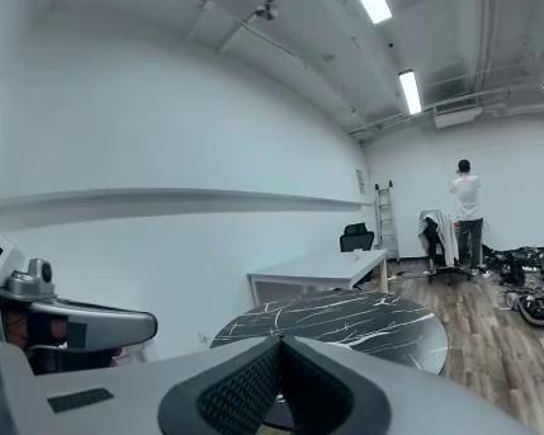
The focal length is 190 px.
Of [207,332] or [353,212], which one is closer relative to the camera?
[207,332]

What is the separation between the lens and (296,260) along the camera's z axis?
1.940 m

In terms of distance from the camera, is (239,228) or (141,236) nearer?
(141,236)

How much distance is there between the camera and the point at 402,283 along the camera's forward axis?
7.958 ft

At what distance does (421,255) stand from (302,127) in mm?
3446

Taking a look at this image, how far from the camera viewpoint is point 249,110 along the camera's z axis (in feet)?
6.256

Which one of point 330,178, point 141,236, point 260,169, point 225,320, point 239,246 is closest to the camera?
point 141,236

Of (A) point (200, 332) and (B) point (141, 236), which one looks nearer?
(B) point (141, 236)

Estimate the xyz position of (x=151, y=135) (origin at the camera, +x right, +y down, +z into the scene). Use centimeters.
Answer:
(-85.8, -60.1, 121.5)

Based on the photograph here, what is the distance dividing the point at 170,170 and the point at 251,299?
50.02 inches

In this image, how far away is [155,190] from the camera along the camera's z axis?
1217 mm

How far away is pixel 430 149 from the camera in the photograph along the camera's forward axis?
3181 millimetres

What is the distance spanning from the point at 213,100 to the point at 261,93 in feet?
2.451

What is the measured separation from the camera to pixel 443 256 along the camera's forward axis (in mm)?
2005

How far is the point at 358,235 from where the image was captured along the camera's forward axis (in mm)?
2389

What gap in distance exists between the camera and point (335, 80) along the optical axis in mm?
2598

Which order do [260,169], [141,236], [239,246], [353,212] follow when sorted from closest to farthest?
[141,236] → [239,246] → [260,169] → [353,212]

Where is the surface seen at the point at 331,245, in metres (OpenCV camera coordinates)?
(0.886, 0.409, 2.729)

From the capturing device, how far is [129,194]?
1.121 metres

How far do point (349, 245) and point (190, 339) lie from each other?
215.3cm

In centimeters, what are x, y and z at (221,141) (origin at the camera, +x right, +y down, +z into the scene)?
(-44.5, -67.0, 162.0)

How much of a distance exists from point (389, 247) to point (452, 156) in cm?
234.3

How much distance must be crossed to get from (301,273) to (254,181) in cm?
95.5
